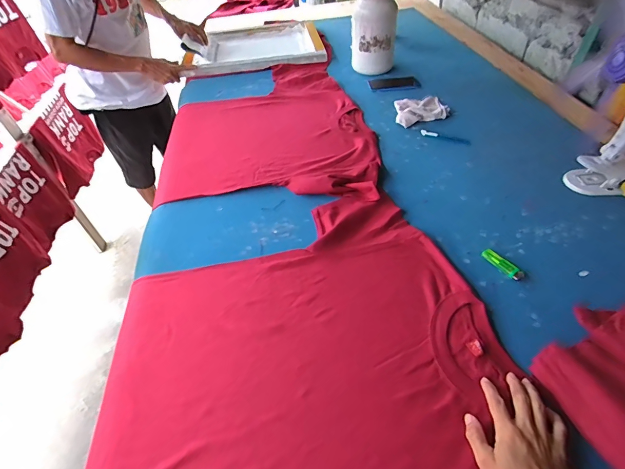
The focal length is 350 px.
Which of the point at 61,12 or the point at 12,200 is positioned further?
the point at 12,200

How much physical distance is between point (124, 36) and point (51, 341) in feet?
4.56

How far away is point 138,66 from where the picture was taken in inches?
46.80

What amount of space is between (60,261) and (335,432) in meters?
1.79

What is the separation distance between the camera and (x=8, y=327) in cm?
115.9

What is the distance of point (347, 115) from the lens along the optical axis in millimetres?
1042

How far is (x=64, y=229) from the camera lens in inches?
69.49

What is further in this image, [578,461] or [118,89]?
[118,89]

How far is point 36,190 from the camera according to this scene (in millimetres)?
1401

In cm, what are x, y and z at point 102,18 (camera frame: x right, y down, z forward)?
(-69.2, -71.4, 112.5)

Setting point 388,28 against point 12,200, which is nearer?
point 388,28

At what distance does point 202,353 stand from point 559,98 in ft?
3.90

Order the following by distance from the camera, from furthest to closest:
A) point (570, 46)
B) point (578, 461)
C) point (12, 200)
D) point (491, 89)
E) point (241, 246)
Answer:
point (12, 200), point (570, 46), point (491, 89), point (241, 246), point (578, 461)

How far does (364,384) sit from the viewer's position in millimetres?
539

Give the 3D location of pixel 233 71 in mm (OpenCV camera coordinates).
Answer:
(-296, -613, 1291)

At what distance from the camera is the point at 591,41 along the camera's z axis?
3.536 ft

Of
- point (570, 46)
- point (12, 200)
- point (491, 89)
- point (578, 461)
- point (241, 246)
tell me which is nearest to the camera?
point (578, 461)

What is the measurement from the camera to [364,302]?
2.073 ft

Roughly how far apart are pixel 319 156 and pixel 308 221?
0.22m

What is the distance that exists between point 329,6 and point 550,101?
1.33 meters

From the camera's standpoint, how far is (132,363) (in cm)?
57.0

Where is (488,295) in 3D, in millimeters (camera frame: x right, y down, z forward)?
(303, 103, 617)

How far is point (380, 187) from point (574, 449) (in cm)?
55.3
